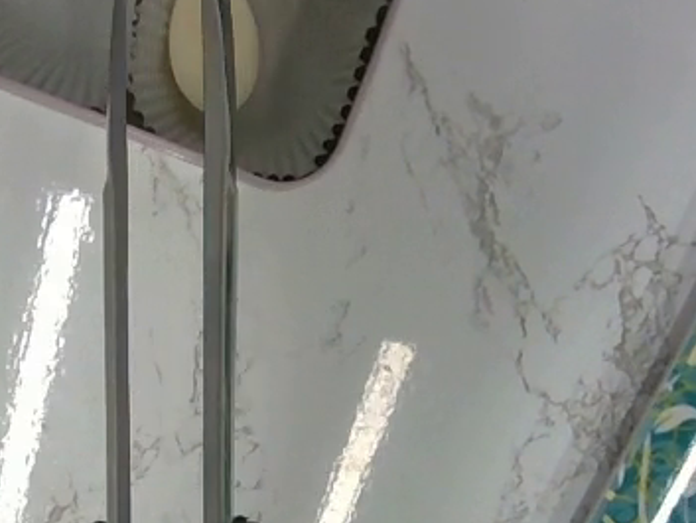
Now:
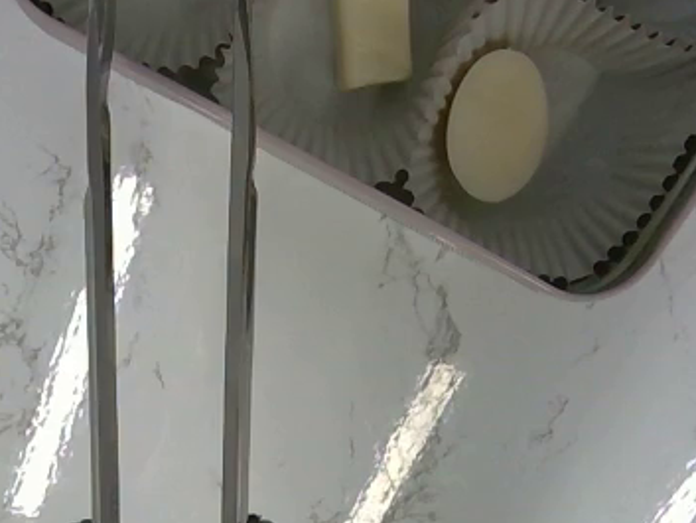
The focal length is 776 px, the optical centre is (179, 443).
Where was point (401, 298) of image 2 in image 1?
[175, 224]
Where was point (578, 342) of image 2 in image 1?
[347, 246]
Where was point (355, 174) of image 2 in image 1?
[85, 103]
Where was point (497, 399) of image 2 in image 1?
[284, 310]
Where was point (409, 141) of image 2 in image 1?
[130, 67]
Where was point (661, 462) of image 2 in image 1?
[448, 352]
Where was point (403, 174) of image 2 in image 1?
[128, 98]
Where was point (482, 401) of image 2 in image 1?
[270, 313]
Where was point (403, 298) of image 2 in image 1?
[177, 224]
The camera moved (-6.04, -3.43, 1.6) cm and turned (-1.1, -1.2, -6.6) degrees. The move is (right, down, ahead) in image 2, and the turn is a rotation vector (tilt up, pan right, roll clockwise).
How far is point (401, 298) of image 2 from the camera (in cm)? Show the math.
In image 1: (175, 224)
Lens distortion: small
Without the rotation = (175, 224) rotated by (1.1, 1.2, 6.6) degrees = (217, 210)
Disparity in x = 217 − 401 = -184 px
Pixels from centre = 217 − 179 = 38 px
Depth = (focal length × move right − pixels from centre × move ahead) ÷ disparity = (776 × (-6.04) − 38 × 1.6) ÷ (-184) = (-4687.04 − 60.8) ÷ (-184) = -4747.84 ÷ (-184) = 25.8 cm
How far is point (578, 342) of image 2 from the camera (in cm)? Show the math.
In image 1: (347, 246)
Lens distortion: small
Without the rotation = (347, 246) rotated by (1.1, 1.2, 6.6) degrees = (388, 251)
Disparity in x = 388 − 578 = -190 px
Pixels from centre = 388 − 179 = 209 px
Depth = (focal length × move right − pixels from centre × move ahead) ÷ disparity = (776 × (-6.04) − 209 × 1.6) ÷ (-190) = (-4687.04 − 334.4) ÷ (-190) = -5021.44 ÷ (-190) = 26.4 cm
